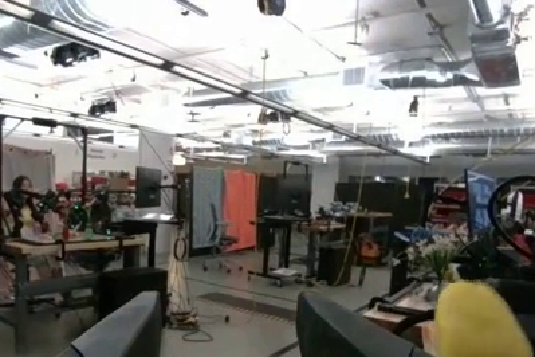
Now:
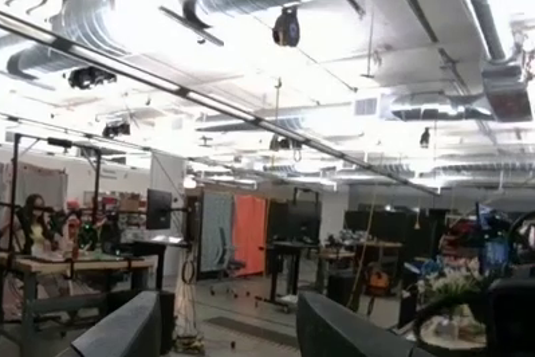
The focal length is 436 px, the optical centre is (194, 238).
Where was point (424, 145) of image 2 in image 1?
[413, 114]
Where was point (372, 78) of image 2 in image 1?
[359, 46]
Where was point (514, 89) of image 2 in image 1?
[502, 53]
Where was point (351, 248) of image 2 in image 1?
[342, 220]
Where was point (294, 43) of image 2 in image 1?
[279, 12]
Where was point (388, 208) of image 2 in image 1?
[377, 179]
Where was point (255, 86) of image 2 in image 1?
[241, 58]
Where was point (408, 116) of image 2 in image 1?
[396, 84]
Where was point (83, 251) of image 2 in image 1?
[74, 232]
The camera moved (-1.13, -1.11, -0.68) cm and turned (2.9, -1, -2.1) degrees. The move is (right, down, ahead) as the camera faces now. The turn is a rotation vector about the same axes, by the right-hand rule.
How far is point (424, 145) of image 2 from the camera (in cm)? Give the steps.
Same point in image 1: (413, 114)
Lens distortion: small
With the camera's turn undone = (413, 114) rotated by (-2.9, 1, 2.1) degrees = (424, 145)
Shift in x = 424 - 424 = 0 px, too small to triangulate
Depth by eye ≈ 465.9 cm
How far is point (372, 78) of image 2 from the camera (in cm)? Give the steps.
Same point in image 1: (359, 46)
Lens distortion: small
With the camera's turn undone = (359, 46) rotated by (-2.9, 1, 2.1) degrees = (371, 77)
Shift in x = 371 - 372 = -1 px, too small to triangulate
Depth by eye ≈ 424.4 cm
